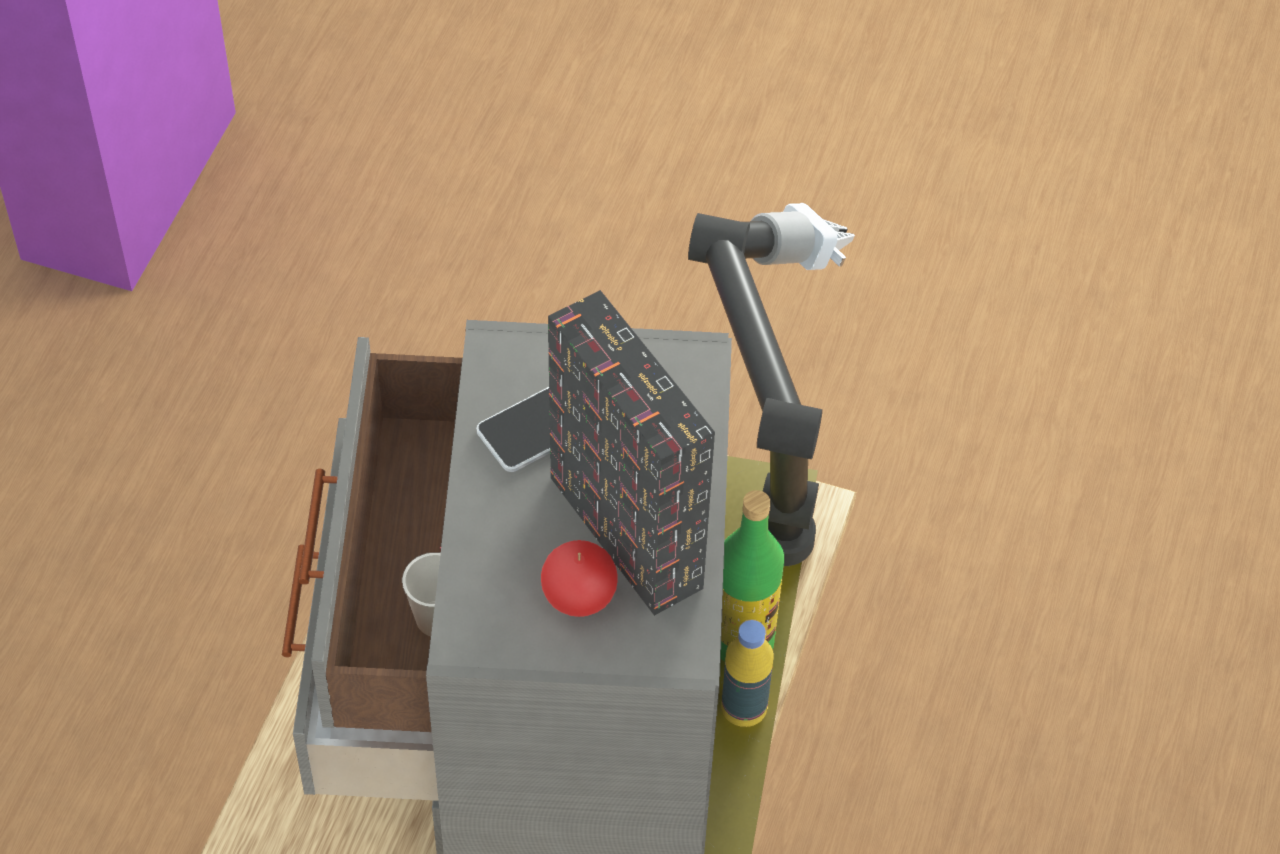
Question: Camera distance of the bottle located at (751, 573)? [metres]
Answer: 2.92 m

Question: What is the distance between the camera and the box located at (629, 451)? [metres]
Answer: 2.41 m

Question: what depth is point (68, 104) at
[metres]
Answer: 4.08 m

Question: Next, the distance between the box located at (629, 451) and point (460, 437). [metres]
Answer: 0.33 m

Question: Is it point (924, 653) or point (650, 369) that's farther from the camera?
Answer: Point (924, 653)

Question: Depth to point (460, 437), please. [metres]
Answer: 2.69 m

